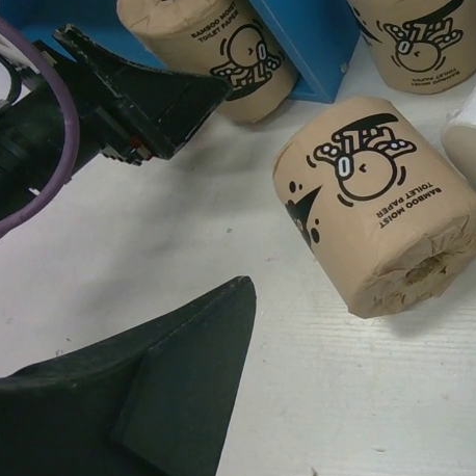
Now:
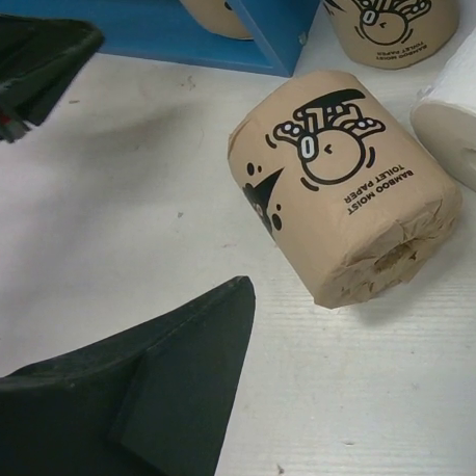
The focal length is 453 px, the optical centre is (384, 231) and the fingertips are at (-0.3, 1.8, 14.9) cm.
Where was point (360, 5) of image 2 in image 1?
[395, 36]
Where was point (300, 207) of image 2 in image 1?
[336, 221]
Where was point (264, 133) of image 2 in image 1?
[305, 154]
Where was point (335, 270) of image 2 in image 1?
[367, 280]
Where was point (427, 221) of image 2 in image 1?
[455, 236]
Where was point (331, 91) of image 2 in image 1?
[366, 116]
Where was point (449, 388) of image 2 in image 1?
out of view
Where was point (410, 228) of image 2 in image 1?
[437, 241]
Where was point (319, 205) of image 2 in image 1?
[353, 220]
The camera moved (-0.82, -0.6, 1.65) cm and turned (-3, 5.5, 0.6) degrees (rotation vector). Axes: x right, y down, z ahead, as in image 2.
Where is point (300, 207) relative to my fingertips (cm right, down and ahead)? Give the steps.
Same point in image 1: (336, 221)
Lens distortion: small
Without the rotation = (336, 221) rotated by (3, -5.5, -0.6) degrees = (291, 198)
Shift in x = 291 - 300 = -9 px, too small to triangulate
Estimated depth ~ 24.1 cm
Right of the camera = (x - centre x) * depth / focal length = (300 - 384) * 24.1 / 453 = -4.5 cm
Down from the camera = (y - centre y) * depth / focal length = (207 - 231) * 24.1 / 453 = -1.3 cm
Offset = (right, down, depth) - fingertips = (-4.5, -1.3, 24.1) - (-0.3, 1.8, 14.9) = (-4.2, -3.1, 9.2) cm
Would closing now pinch that exact spot? no
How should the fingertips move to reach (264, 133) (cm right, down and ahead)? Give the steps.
Same point in image 1: (305, 154)
Lens distortion: small
Without the rotation = (305, 154) rotated by (3, -5.5, -0.6) degrees = (257, 128)
Shift in x = 257 - 264 = -7 px, too small to triangulate
Estimated depth ~ 25.5 cm
Right of the camera = (x - centre x) * depth / focal length = (264 - 384) * 25.5 / 453 = -6.8 cm
Down from the camera = (y - centre y) * depth / focal length = (133 - 231) * 25.5 / 453 = -5.5 cm
Offset = (right, down, depth) - fingertips = (-6.8, -5.5, 25.5) - (-0.3, 1.8, 14.9) = (-6.5, -7.3, 10.6) cm
Would closing now pinch that exact spot? no
